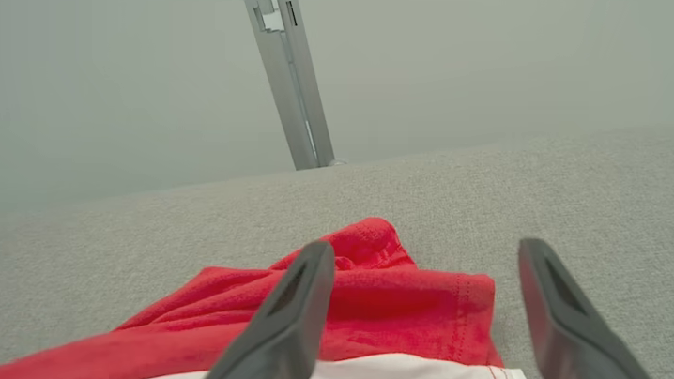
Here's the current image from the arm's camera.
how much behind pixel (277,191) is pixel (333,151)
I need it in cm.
37.4 cm

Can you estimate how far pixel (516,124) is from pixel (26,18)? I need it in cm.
78.2 cm

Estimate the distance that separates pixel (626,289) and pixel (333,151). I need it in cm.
62.3 cm

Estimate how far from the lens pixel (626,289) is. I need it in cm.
24.3 cm

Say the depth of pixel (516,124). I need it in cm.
75.3 cm

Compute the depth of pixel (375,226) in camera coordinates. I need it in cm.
29.8 cm

